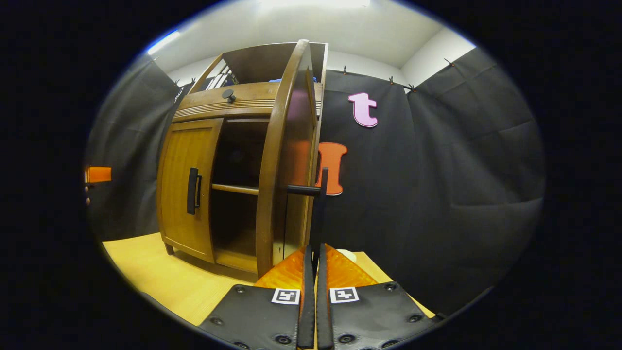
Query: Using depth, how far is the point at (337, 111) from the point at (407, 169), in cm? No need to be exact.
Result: Close to 61cm.
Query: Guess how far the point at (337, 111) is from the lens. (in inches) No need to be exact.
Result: 35in or so.
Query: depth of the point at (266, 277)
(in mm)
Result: Roughly 76mm from the viewpoint.
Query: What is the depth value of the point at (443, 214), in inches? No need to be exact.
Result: Roughly 26in from the viewpoint.
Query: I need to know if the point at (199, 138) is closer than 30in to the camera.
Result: yes
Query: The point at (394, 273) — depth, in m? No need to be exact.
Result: Its depth is about 0.77m.
